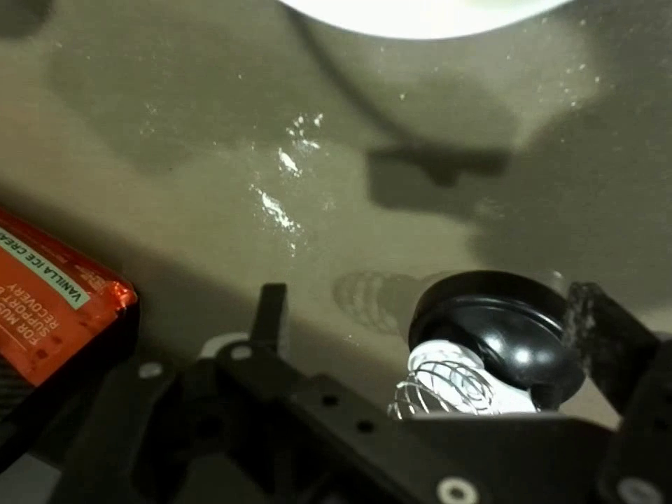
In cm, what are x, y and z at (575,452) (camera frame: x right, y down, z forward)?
(4.1, 3.4, 8.8)

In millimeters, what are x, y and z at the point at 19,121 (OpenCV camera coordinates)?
(-205, -85, 333)

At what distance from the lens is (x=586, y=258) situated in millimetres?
245

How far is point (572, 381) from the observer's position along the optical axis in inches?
10.15

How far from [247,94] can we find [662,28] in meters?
0.18

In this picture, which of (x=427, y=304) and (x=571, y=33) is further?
(x=427, y=304)

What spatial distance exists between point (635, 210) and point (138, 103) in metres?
0.26

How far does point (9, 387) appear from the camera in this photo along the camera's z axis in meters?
0.33

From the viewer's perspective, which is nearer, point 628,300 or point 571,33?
point 571,33

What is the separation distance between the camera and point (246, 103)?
26.1 centimetres

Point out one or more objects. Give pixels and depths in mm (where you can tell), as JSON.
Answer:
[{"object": "wire whisk ball", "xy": [453, 388]}, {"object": "black shaker lid", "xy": [498, 308], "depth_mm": 253}, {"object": "whey bag", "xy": [2, 308], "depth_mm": 342}]

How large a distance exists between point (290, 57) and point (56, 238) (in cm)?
27.0

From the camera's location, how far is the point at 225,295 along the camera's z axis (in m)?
0.37

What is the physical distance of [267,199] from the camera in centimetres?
29.6

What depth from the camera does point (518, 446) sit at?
0.292ft

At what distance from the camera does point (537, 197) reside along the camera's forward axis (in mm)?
234

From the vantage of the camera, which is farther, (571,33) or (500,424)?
(571,33)

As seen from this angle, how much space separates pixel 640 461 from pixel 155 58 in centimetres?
26.7
